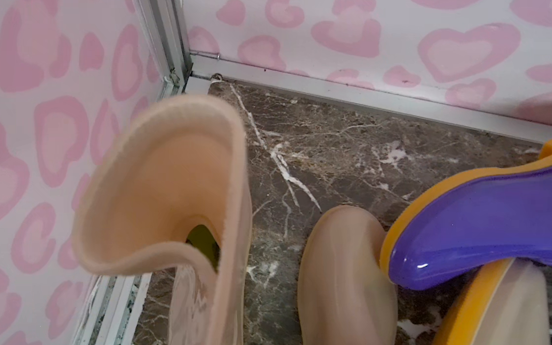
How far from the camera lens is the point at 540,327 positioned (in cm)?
27.8

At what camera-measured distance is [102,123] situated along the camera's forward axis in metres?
0.30

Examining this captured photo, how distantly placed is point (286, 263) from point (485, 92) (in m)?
0.26

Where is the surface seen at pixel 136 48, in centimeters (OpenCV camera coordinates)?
(-15.0, -12.4, 33.9)

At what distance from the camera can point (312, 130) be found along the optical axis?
39.5cm

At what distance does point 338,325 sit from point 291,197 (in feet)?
0.46

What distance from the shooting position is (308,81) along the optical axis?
1.396ft

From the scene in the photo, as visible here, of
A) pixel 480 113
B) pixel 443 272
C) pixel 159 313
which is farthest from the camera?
pixel 480 113

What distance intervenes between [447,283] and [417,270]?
0.303 ft

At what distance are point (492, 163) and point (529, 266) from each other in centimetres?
13.5

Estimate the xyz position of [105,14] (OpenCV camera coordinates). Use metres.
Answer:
(-0.147, -0.128, 0.269)

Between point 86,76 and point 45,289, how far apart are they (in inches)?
7.30

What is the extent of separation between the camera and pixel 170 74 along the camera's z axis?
41.5 cm

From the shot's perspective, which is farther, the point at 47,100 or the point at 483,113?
the point at 483,113

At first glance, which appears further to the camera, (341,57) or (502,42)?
(341,57)

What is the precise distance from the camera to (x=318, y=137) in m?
0.39

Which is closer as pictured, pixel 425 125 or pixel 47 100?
pixel 47 100

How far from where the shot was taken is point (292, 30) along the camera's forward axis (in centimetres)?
37.6

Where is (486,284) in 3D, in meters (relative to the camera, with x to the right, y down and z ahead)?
(0.147, 0.079, 0.279)

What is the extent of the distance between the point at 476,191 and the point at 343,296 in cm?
12.3

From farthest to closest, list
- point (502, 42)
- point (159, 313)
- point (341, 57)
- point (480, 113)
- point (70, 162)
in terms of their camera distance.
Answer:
point (480, 113) > point (341, 57) > point (502, 42) > point (159, 313) > point (70, 162)

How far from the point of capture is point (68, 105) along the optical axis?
243mm

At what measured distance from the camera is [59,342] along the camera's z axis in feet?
0.98
